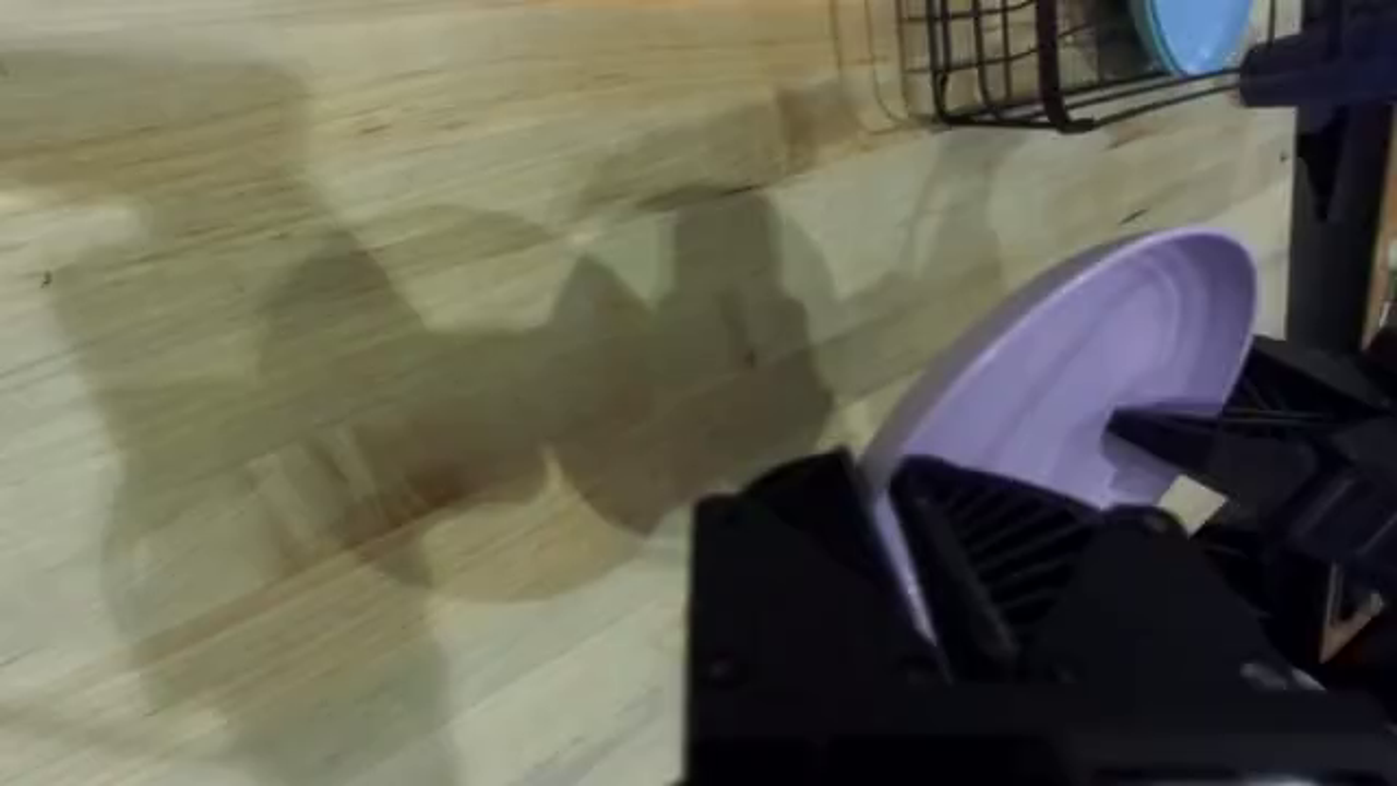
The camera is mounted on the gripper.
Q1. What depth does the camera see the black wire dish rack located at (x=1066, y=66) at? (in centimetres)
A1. about 54.7 cm

